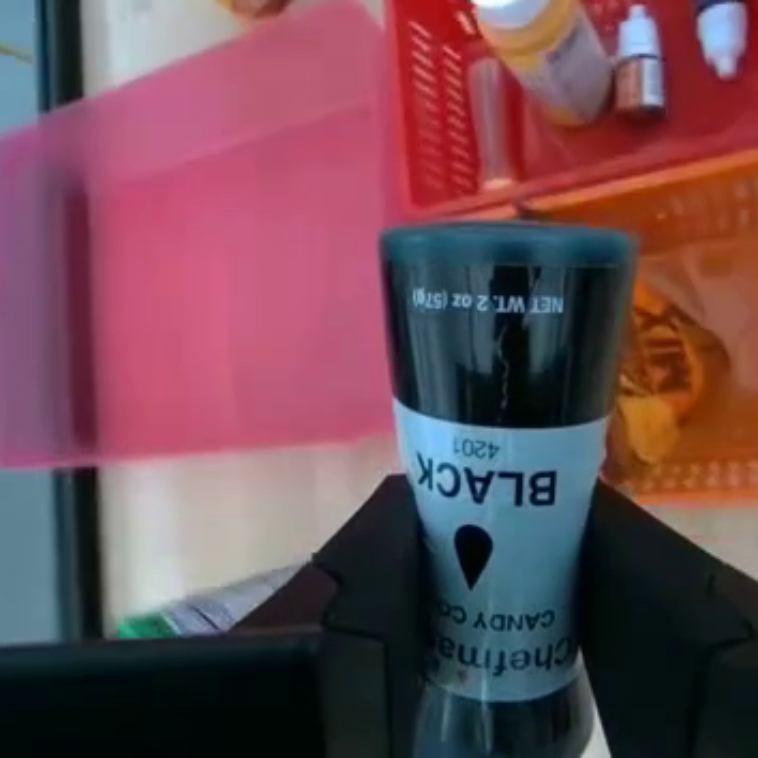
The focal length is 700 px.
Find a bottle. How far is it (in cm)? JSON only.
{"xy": [538, 31], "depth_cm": 23.1}
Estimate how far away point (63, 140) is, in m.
0.373
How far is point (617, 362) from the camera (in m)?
0.086
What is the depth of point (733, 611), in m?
0.064
